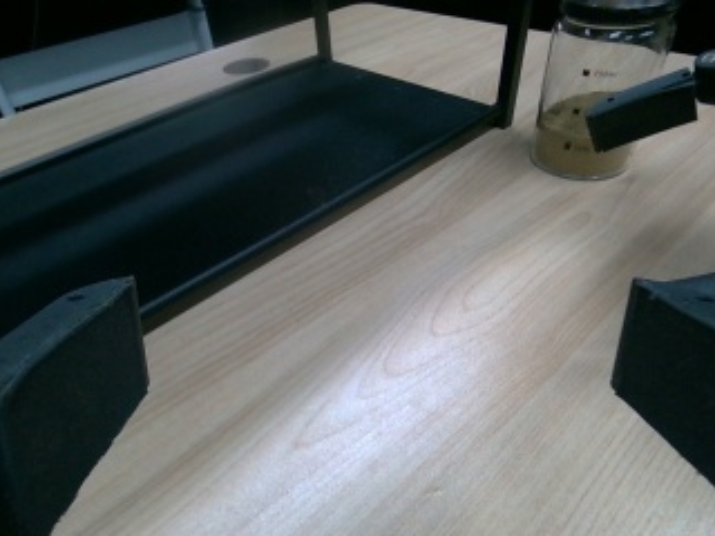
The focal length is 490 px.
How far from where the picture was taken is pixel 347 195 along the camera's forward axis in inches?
10.13

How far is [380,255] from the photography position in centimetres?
23.2

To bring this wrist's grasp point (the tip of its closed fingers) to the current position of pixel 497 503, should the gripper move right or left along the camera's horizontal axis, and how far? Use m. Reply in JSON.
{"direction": "right", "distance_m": 0.037}

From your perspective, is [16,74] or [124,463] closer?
[124,463]

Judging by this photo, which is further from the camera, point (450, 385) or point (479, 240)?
point (479, 240)

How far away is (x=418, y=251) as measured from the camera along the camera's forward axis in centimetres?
23.4

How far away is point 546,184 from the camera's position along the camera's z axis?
273 millimetres

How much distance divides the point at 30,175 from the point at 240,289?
0.181 m

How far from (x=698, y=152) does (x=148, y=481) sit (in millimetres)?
323

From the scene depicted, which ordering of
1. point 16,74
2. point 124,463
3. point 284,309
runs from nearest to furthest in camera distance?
1. point 124,463
2. point 284,309
3. point 16,74

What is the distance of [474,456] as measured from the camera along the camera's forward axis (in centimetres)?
15.3

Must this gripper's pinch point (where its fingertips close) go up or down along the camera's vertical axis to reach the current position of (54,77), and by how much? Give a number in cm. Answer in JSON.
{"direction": "up", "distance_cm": 55.2}

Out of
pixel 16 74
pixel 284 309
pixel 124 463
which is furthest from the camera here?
pixel 16 74

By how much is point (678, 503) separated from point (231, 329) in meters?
0.157

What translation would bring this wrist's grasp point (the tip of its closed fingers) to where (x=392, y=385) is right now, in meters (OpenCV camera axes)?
(0.009, 0.034, 0.061)

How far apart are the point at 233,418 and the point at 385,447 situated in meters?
0.053

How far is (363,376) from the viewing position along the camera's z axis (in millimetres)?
179

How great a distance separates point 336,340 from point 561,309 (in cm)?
9.2

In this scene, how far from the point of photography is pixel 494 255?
22.9cm

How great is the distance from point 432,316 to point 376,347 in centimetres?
2.8

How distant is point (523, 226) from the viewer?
24.5 centimetres

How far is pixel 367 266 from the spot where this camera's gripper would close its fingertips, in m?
0.113

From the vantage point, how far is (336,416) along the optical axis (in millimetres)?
166

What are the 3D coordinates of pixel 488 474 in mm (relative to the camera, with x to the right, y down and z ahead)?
(39, 62, 148)

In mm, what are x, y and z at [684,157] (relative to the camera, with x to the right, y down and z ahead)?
(186, -63, 286)

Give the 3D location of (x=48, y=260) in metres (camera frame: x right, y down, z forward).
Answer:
(-0.148, -0.004, 0.222)
